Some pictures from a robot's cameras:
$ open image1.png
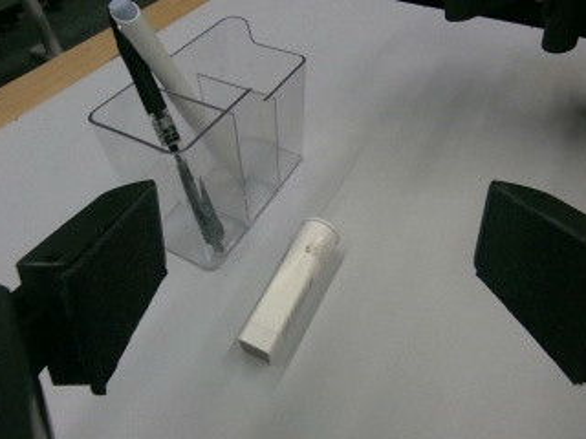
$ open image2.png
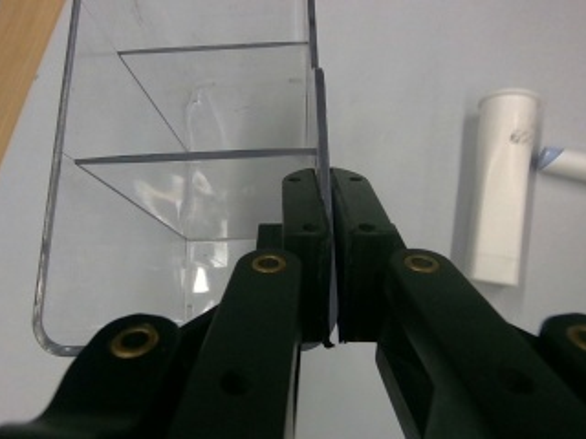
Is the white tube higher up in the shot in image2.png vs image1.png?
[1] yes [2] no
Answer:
[1] yes
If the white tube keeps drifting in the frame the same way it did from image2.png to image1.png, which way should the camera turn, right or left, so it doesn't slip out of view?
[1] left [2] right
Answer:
[1] left
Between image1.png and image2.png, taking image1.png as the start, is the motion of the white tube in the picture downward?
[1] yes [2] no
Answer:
[2] no
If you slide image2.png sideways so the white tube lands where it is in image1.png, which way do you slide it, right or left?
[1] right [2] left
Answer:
[2] left
